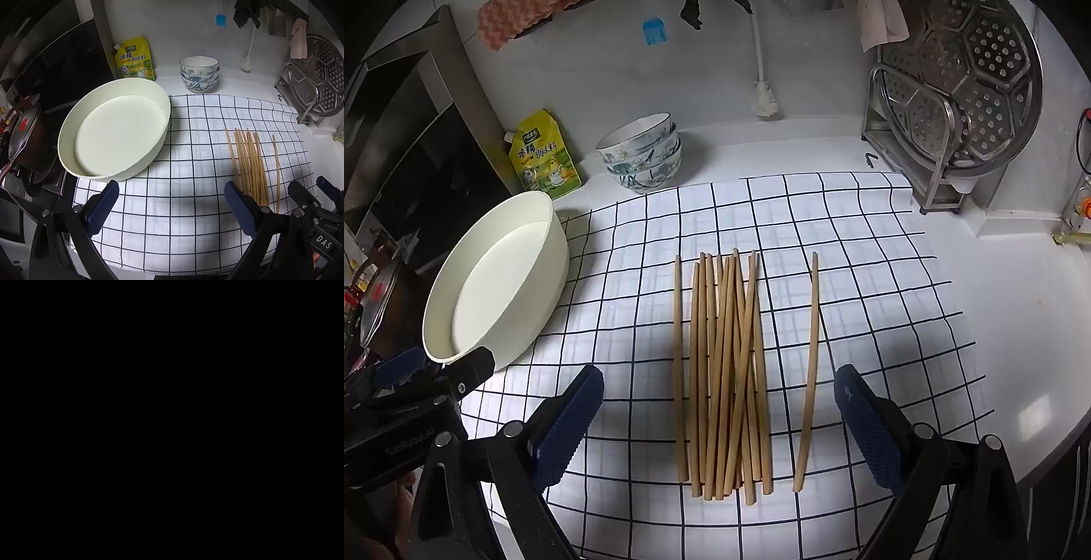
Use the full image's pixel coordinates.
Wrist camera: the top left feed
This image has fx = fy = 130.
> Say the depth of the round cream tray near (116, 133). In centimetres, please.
Somewhere near 29.9cm.
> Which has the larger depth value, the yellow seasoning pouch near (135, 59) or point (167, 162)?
Farther: the yellow seasoning pouch near (135, 59)
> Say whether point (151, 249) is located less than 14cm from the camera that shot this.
No.
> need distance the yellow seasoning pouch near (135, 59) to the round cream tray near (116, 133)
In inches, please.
roughly 10.9in
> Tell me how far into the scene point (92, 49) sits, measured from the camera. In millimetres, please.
The camera is 264mm from point (92, 49).
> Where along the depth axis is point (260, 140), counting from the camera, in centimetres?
Close to 29.5cm.
